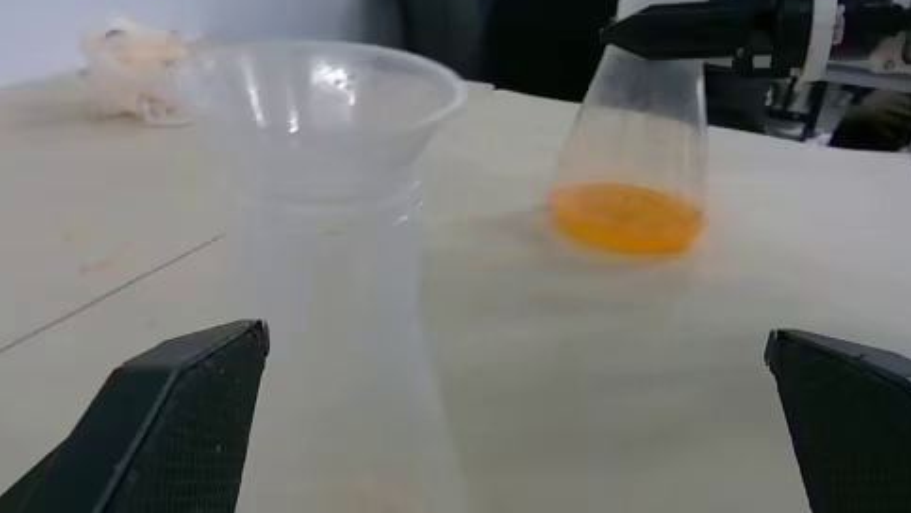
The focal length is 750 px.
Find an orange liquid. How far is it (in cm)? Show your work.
Pixel: (604, 215)
Endpoints: (552, 213), (702, 223)
Size in the image = sqrt((702 - 552)^2 + (223 - 213)^2) = 150 px
True size: about 8.9 cm
Distance from the camera = focal length * true size / size in the image = 750 * 8.9 / 150 = 44.5 cm
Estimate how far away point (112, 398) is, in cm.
7.1
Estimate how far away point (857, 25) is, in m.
0.349
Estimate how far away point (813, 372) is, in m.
0.092
